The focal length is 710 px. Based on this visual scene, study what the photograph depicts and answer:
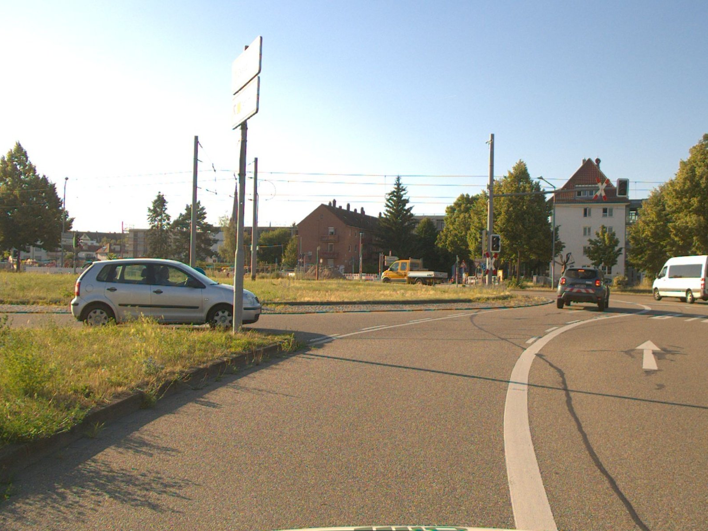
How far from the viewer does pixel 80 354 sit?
8.98 meters

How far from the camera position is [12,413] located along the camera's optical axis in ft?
18.2

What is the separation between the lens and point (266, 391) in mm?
8263

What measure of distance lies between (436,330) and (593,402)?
27.4ft

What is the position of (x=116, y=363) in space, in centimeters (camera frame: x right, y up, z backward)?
(-269, -105, -817)

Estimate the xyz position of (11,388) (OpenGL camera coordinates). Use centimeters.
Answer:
(-276, -94, -583)

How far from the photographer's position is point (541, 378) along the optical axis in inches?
405

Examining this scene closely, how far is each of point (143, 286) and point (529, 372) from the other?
8.00 m

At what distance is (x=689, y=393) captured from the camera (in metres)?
9.44

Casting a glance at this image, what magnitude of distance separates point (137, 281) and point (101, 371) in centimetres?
713

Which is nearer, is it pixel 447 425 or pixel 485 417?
pixel 447 425

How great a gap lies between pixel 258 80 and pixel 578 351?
7.70m

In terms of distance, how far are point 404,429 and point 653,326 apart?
15543 millimetres

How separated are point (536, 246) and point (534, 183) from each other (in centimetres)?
635

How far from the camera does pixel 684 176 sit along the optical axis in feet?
180

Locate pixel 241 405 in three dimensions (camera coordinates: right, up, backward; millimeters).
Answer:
(-1160, -1387, -7436)

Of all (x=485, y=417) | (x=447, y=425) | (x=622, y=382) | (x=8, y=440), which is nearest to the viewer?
(x=8, y=440)

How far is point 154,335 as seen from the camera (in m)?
10.1

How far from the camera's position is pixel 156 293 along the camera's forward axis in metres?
14.6

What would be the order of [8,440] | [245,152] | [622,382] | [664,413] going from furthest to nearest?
[245,152]
[622,382]
[664,413]
[8,440]

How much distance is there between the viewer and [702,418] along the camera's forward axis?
776cm

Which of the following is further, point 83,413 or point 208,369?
point 208,369
